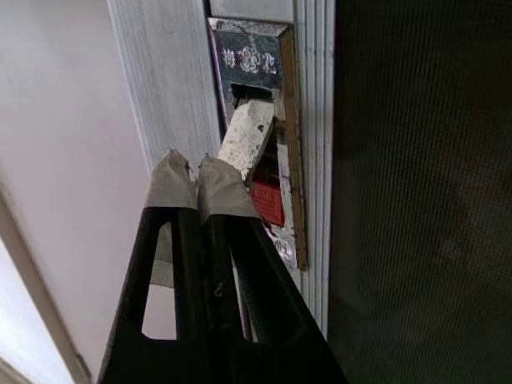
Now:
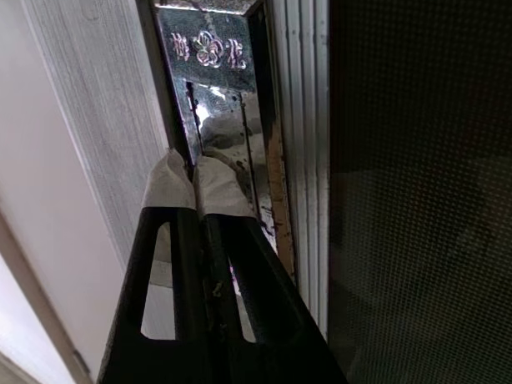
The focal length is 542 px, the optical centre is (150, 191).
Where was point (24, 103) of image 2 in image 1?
[46, 111]
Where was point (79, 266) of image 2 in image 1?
[88, 268]
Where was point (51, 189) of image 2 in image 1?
[65, 194]
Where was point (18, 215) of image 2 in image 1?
[30, 219]
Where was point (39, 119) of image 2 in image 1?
[59, 127]
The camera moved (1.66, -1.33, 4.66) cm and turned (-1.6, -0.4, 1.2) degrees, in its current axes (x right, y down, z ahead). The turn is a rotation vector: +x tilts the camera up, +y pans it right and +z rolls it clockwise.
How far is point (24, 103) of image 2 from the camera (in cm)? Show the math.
Same point in image 1: (46, 111)
Lens distortion: small
Corrected for the turn = (46, 111) rotated by (1.6, 0.4, -1.2) degrees = (48, 98)
Shift in x = 48 - 24 = 24 px
Pixels from centre = 48 - 150 = -102 px
Depth = (focal length · move right - pixels from centre · move ahead) / shift = (542 · 1.66 - (-102) · 4.66) / 24 = (899.72 - (-475.32)) / 24 = 1375.04 / 24 = 57.3 cm
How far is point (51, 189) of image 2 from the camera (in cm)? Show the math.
Same point in image 1: (65, 194)
Lens distortion: small
Corrected for the turn = (65, 194) rotated by (1.6, 0.4, -1.2) degrees = (69, 181)
Shift in x = 69 - 51 = 18 px
Pixels from centre = 69 - 150 = -81 px
Depth = (focal length · move right - pixels from centre · move ahead) / shift = (542 · 1.66 - (-81) · 4.66) / 18 = (899.72 - (-377.46)) / 18 = 1277.18 / 18 = 71.0 cm
